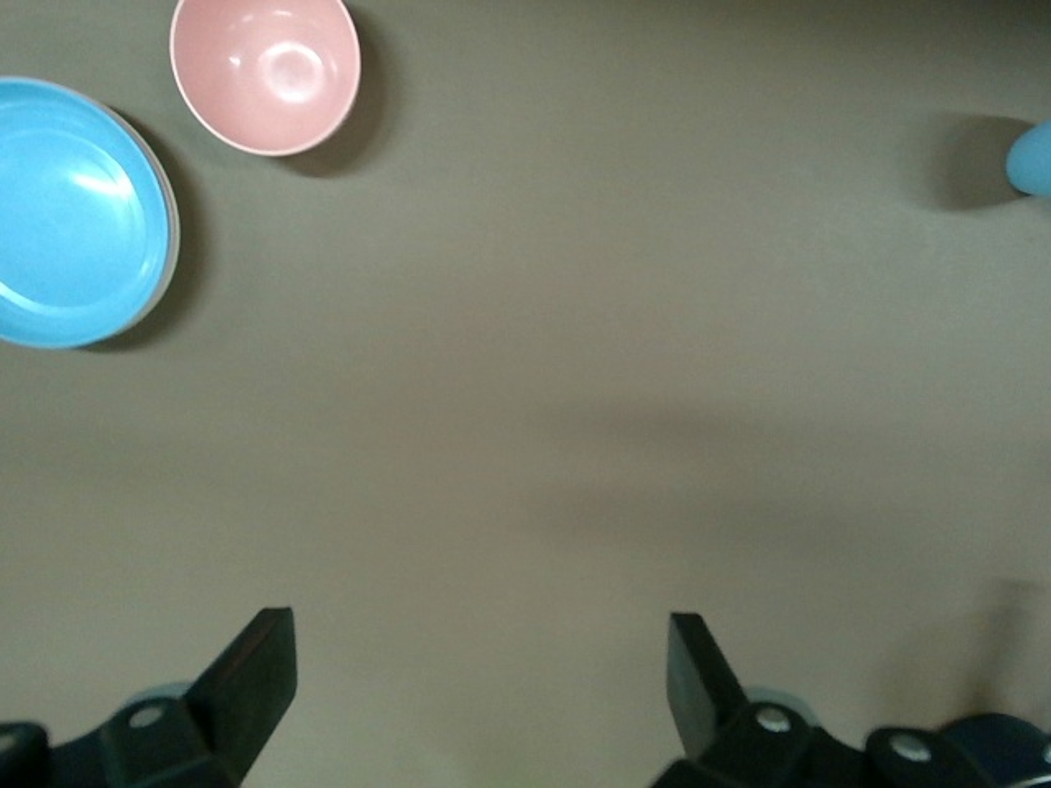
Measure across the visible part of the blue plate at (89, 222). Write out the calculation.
True size ≈ 18.5 cm
Opposite edges: (88, 99), (88, 342)
Size in pixels = 342 − 99 = 243 px
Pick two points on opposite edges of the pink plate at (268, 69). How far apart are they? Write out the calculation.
True size ≈ 13.2 cm
Opposite edges: (176, 77), (358, 77)
Size in pixels = 358 − 176 = 182 px
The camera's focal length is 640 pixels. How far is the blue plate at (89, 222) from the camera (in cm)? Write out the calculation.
Distance from the camera = focal length × true size / size in pixels = 640 × 18.5 / 243 = 48.7 cm
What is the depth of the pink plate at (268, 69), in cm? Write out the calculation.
Distance from the camera = focal length × true size / size in pixels = 640 × 13.2 / 182 = 46.4 cm
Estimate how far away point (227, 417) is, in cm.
56.4
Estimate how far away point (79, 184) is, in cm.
50.7
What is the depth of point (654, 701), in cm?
63.5
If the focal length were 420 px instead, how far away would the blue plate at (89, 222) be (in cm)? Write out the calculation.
Distance from the camera = focal length × true size / size in pixels = 420 × 18.5 / 243 = 32.0 cm
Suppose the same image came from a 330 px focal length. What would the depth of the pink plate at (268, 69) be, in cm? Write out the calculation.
Distance from the camera = focal length × true size / size in pixels = 330 × 13.2 / 182 = 23.9 cm
